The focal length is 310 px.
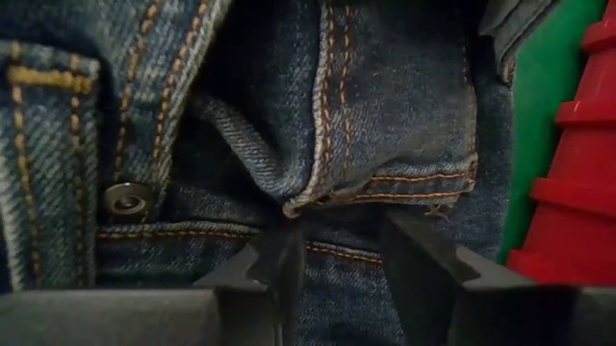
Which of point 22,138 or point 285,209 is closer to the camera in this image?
point 22,138

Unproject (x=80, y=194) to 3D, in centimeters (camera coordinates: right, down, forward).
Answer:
(-5.2, 0.5, 7.0)

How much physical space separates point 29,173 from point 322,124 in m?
0.06

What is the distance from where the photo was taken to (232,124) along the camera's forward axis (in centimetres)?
8.0

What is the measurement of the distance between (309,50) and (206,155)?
39 millimetres

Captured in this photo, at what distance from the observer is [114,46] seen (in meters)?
0.06

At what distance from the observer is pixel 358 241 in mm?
105

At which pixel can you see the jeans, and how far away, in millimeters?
[318, 114], 79 millimeters

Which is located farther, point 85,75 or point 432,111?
point 432,111

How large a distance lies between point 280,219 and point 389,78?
5.1cm

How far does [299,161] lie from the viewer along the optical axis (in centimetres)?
8.1

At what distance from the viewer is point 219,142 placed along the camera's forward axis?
0.09 metres

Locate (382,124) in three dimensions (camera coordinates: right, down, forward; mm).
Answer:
(21, -14, 88)

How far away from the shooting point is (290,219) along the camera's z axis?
0.302 feet

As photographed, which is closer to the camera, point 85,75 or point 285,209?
point 85,75

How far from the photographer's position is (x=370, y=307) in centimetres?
10.5

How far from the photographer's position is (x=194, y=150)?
8.4 cm

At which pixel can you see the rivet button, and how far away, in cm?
(126, 200), 7.6 cm

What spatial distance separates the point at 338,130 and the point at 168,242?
54 millimetres
